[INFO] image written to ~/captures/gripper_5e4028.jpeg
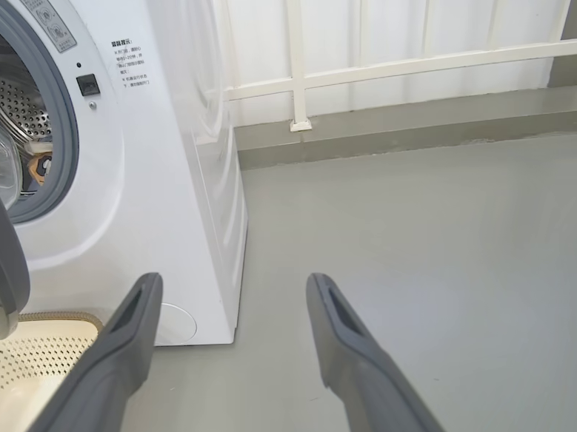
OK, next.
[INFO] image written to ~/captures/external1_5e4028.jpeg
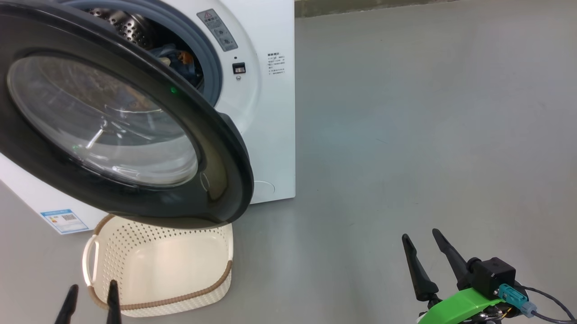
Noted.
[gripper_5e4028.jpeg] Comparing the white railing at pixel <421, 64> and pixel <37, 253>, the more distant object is the white railing at pixel <421, 64>.
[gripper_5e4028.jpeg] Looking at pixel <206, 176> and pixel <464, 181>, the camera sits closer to pixel <206, 176>.
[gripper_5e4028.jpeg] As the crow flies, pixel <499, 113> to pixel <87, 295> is 121.0 centimeters.
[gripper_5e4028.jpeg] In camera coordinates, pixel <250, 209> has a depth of 98.9 centimeters.
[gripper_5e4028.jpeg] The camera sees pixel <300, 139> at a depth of 115.5 centimeters.
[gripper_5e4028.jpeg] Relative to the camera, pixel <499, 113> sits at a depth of 117.7 centimeters.
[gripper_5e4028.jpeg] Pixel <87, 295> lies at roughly 51.6 centimeters from the camera.
